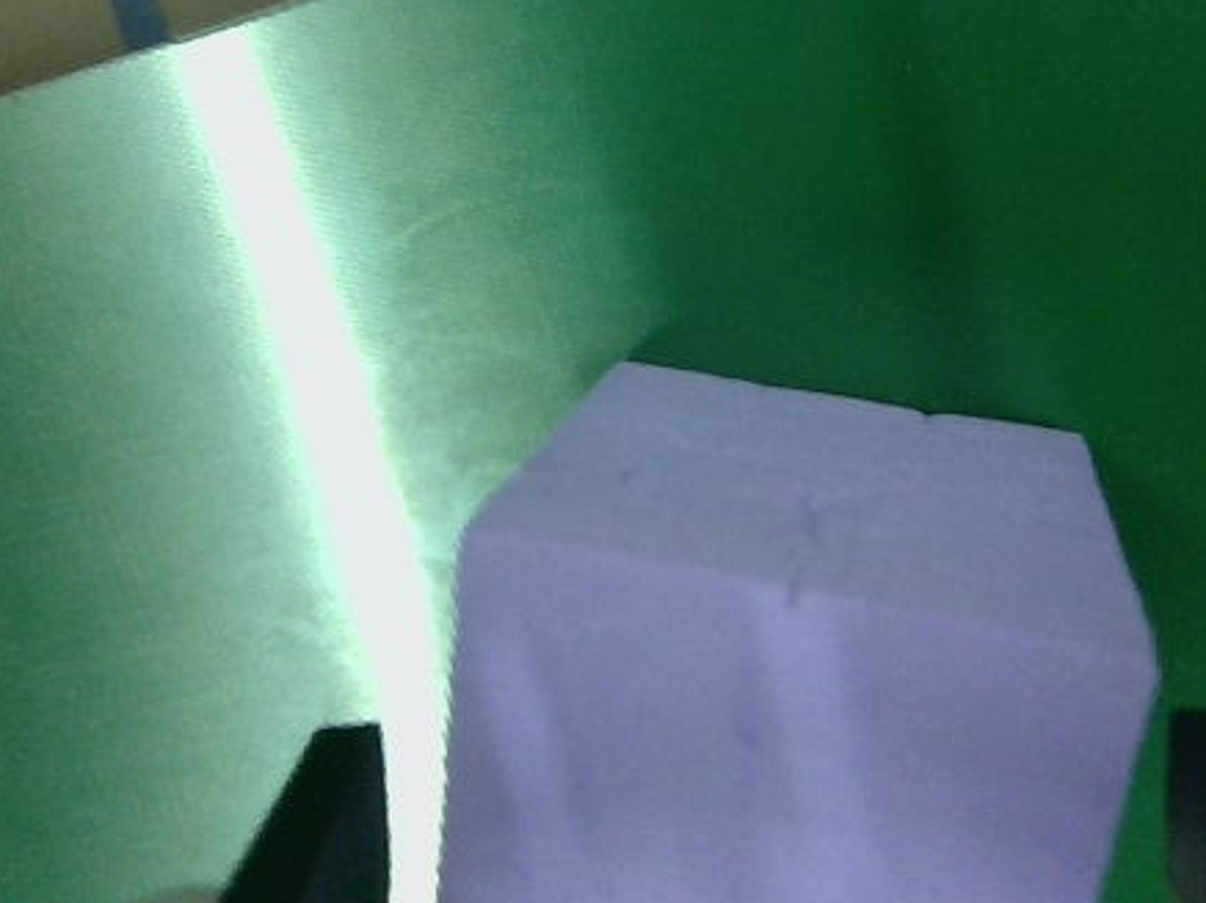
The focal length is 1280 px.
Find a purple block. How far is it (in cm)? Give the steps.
Location: (807, 675)
Endpoints: (457, 649), (1151, 689)
Span in the image = √((1151 − 457)² + (689 − 649)²) = 695 px
Physical span ≈ 6.6 cm
Depth = focal length × physical span ÷ span in the image = 1280 × 6.6 ÷ 695 = 12.2 cm
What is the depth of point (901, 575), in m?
0.123
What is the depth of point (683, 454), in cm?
14.4
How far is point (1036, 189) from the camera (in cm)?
15.4
